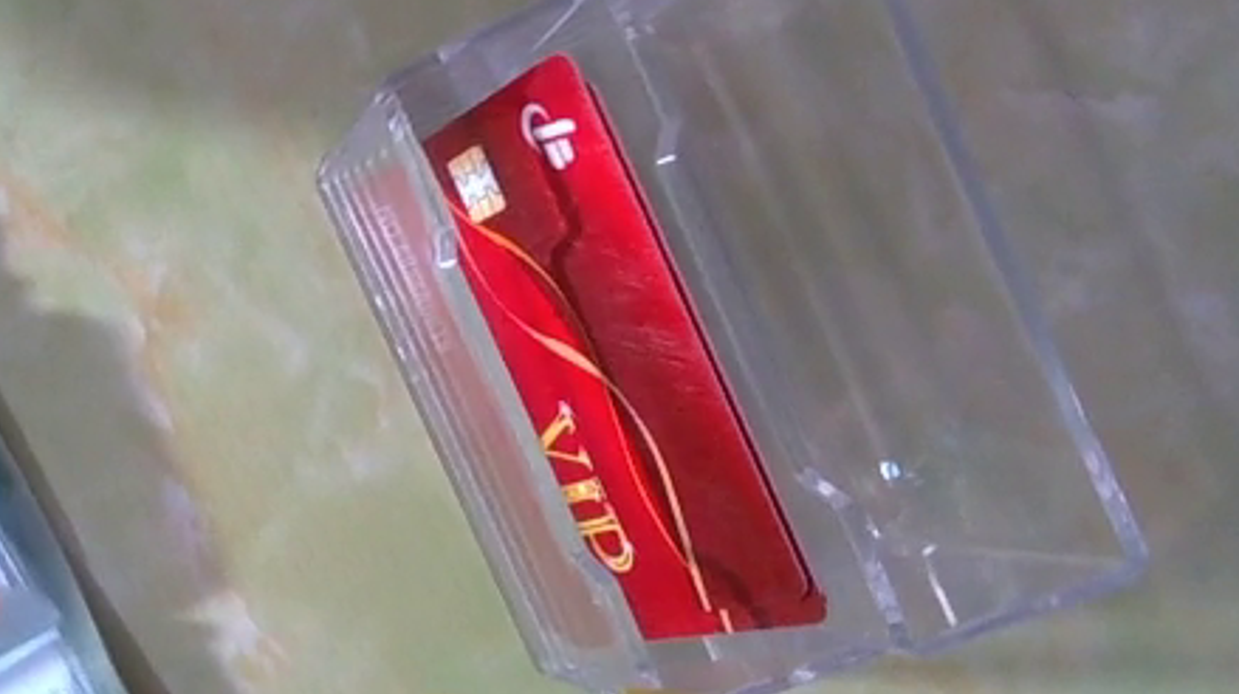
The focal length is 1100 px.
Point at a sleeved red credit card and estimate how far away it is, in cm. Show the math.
Pixel: (563, 258)
Opposite edges: (491, 100), (731, 630)
Size in pixels = √((731 − 491)² + (630 − 100)²) = 582 px
Real size ≈ 8.8 cm
Distance from the camera = focal length × real size ÷ size in pixels = 1100 × 8.8 ÷ 582 = 16.6 cm
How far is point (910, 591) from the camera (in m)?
0.205
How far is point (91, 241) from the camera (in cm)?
20.1
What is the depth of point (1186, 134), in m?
0.205
